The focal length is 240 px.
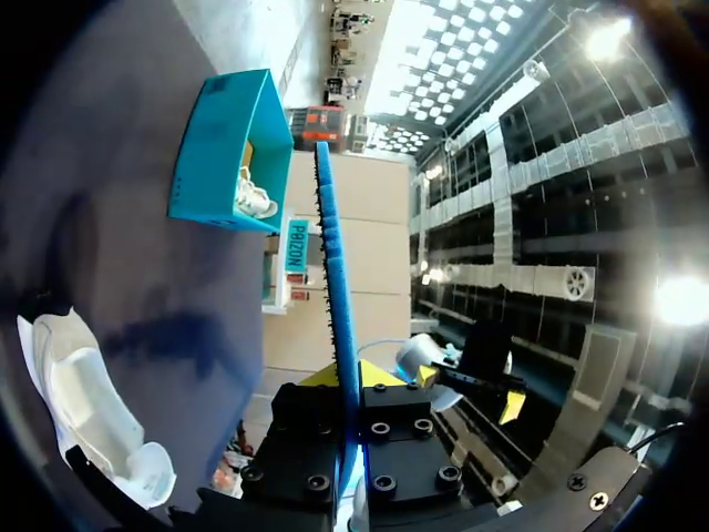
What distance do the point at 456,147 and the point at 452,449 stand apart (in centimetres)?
848.2

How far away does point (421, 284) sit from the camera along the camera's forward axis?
7469 millimetres

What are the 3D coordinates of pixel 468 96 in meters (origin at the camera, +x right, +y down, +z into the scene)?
(3.367, -5.098, 4.791)

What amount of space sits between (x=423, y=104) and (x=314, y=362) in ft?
23.87

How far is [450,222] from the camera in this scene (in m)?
6.34

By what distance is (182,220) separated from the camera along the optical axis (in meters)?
0.35

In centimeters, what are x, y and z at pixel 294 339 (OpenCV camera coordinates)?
(-56.3, 65.4, 214.4)

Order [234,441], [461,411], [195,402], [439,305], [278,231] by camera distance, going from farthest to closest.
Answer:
[439,305]
[461,411]
[234,441]
[278,231]
[195,402]

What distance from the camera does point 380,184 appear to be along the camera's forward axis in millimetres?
2543

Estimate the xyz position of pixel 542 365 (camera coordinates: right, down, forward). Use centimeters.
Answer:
(379.4, 186.9, 325.7)

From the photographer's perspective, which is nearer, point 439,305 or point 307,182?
point 307,182

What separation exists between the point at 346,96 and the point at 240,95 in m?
6.84

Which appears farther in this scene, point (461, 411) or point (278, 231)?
point (461, 411)

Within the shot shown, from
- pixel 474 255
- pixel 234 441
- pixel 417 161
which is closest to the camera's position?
pixel 234 441

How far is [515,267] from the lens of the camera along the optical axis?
13.232ft

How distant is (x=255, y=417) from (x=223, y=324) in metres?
2.26

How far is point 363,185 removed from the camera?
252.5 cm

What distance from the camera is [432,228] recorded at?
7161mm

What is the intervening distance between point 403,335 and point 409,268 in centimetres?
69.3

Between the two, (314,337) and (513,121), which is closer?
(314,337)

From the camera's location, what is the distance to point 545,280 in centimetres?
327.0

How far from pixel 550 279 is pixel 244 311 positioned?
467.9 cm

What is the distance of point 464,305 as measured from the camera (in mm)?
5810
